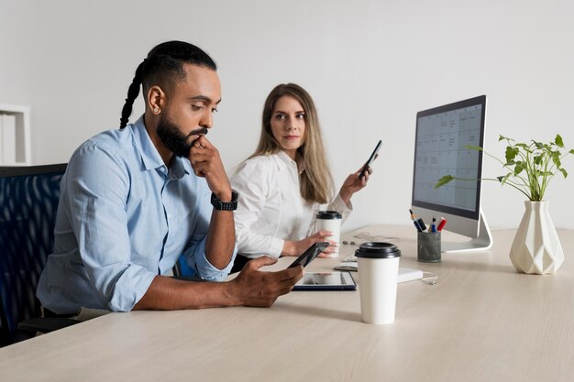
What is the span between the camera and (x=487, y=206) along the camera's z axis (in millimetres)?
2887

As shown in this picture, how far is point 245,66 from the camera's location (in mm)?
3277

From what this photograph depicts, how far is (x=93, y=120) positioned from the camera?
12.1ft

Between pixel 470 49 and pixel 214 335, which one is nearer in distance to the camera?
pixel 214 335

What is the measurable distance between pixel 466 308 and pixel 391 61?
77.2 inches

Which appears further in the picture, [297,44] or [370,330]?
[297,44]

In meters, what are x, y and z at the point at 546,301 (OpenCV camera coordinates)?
(0.56, 0.24, 1.31)

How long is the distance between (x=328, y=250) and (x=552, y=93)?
1469 mm

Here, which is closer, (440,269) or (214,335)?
(214,335)

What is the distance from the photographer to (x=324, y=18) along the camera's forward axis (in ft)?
10.2

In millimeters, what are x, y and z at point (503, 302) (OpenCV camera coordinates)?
(461, 238, 1298)

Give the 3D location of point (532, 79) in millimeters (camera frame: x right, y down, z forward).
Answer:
(1109, -506, 2758)

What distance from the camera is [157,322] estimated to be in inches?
45.1

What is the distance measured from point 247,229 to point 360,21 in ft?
4.40

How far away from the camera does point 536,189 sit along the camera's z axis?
5.32ft

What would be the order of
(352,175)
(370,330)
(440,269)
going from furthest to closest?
(352,175) > (440,269) > (370,330)

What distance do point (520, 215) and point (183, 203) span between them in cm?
178

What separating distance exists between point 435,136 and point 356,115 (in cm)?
88

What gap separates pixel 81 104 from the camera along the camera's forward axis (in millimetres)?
3709

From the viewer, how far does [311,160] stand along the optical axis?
2.69 m

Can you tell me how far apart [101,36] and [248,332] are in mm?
3031

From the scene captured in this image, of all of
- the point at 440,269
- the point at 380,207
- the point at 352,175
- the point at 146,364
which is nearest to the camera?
the point at 146,364

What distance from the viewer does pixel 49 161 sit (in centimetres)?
378
